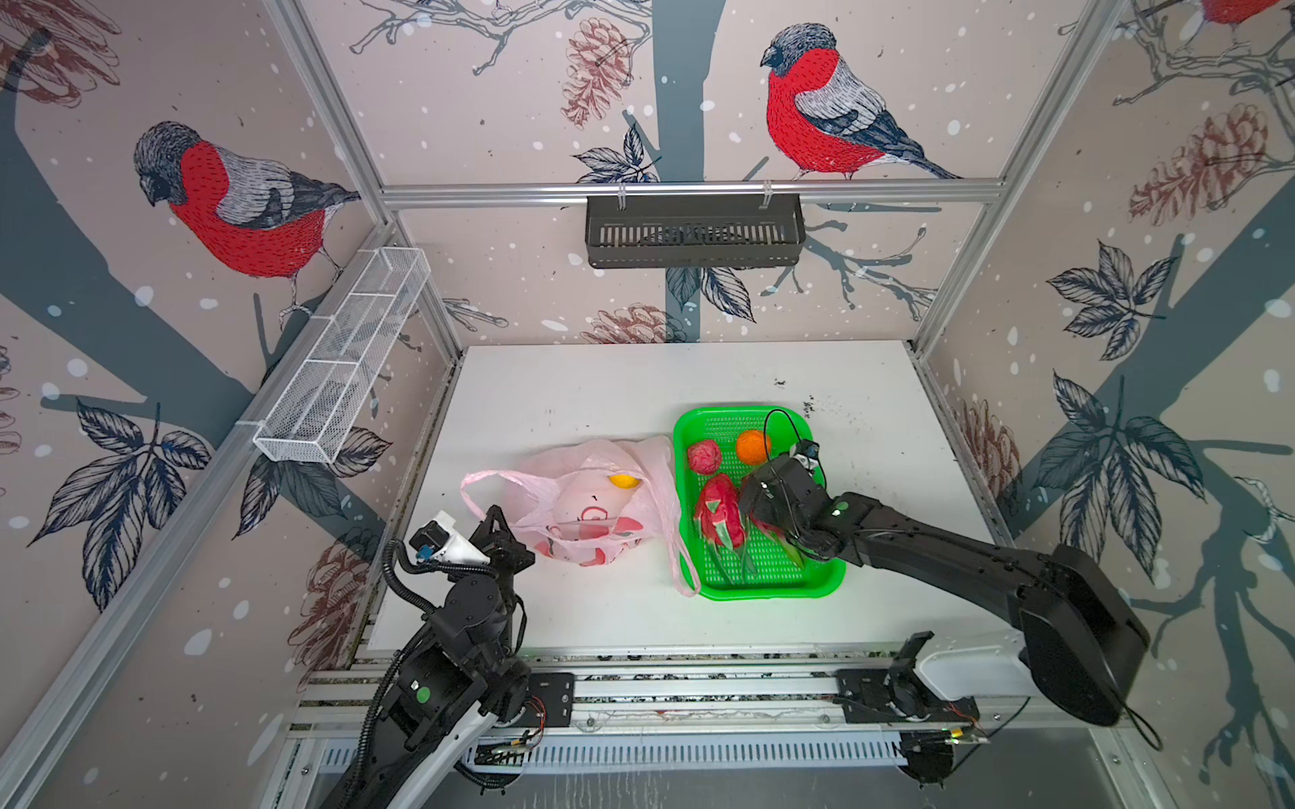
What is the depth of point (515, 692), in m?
0.647
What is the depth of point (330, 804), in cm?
49.7
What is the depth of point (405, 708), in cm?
52.6
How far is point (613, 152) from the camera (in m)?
0.939
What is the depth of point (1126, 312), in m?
0.703
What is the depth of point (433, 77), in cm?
83.7
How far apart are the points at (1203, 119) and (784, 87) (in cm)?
55.7
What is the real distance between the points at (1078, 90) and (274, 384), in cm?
133.3
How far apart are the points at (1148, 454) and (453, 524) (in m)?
0.938
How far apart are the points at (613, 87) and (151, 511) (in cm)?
88.1
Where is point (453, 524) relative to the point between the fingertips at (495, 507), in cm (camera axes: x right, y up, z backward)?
-1.8, 0.3, 10.3
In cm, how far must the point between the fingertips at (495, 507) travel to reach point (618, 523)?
22.2
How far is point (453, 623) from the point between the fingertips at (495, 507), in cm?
22.7
